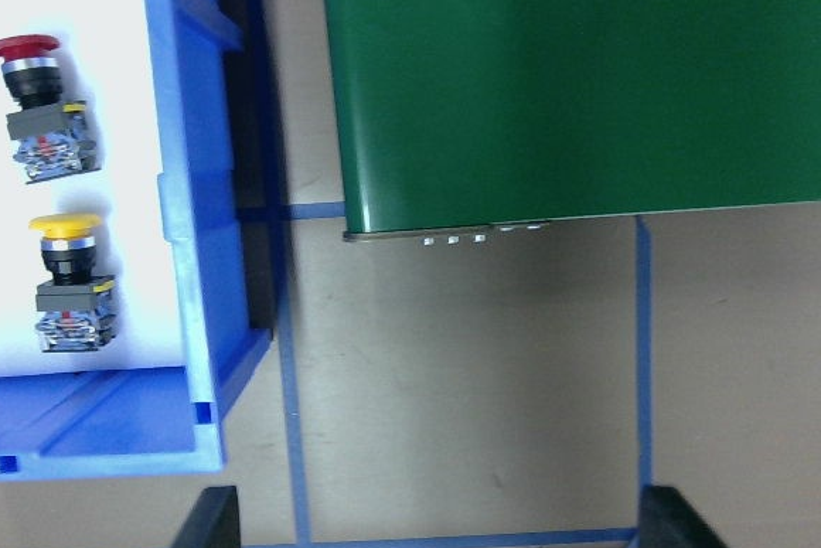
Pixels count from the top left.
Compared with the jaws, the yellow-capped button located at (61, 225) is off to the left.
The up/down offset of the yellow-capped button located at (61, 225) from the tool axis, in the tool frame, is 2.1 inches up.
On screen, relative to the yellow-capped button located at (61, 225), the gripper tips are lower.
